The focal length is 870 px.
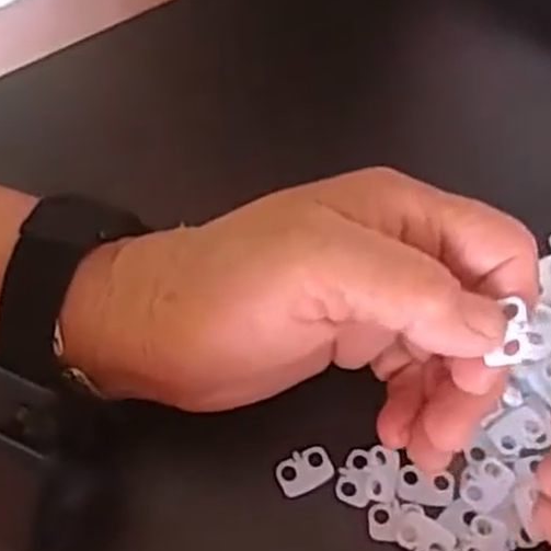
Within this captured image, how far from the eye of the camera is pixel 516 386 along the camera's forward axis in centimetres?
29.9

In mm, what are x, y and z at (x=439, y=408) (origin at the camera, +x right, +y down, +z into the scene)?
(47, 38, 248)

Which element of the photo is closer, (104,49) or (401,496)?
(401,496)

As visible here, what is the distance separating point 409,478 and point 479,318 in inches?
3.35

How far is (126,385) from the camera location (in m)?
0.253

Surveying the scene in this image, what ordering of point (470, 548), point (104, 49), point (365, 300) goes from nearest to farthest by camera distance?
point (365, 300)
point (470, 548)
point (104, 49)

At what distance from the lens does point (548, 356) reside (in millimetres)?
299

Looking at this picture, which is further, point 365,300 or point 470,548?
point 470,548

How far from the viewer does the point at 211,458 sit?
62.4 centimetres

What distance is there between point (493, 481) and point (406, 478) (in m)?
0.028

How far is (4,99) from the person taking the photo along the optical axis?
0.378 m

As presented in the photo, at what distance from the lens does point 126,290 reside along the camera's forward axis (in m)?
0.236

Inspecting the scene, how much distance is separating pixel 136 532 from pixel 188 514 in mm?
41

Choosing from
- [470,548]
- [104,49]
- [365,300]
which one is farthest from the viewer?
[104,49]

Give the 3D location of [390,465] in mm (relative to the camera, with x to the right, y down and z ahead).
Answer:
(39, 64, 287)

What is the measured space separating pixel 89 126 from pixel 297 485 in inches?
8.25

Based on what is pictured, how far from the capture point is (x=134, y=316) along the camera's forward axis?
9.22 inches

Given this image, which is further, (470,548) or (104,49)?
(104,49)

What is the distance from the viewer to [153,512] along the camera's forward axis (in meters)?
0.617

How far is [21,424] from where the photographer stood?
0.236m

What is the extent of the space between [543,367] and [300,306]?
4.76 inches

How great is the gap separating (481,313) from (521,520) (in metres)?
0.092

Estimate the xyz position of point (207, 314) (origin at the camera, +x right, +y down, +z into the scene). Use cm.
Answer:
(-1.8, 1.0, 22.4)
